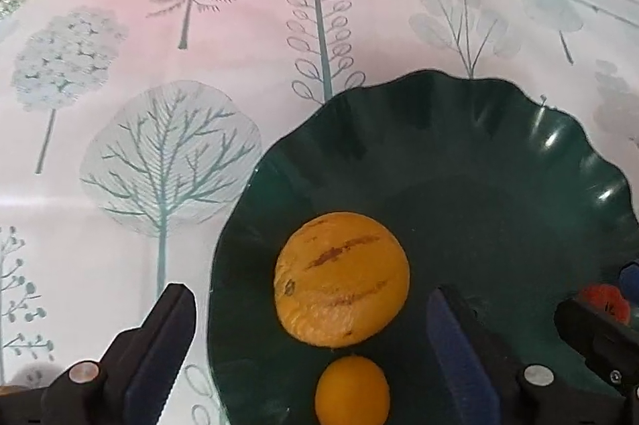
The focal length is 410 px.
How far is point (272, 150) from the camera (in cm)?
18.5
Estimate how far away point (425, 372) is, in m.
0.173
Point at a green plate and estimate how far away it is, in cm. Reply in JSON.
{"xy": [493, 190], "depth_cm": 20.3}
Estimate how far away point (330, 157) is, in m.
0.194
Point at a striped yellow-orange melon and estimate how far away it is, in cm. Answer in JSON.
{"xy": [340, 284], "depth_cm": 13.8}
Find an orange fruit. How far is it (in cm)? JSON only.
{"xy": [351, 401], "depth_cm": 14.7}
